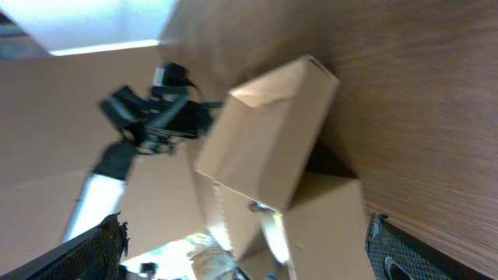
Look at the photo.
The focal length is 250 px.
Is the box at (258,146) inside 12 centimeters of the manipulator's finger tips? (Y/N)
N
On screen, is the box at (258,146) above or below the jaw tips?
above
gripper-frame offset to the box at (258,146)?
right: 1.3 centimeters, down: 6.8 centimeters, forward: 21.0 centimeters
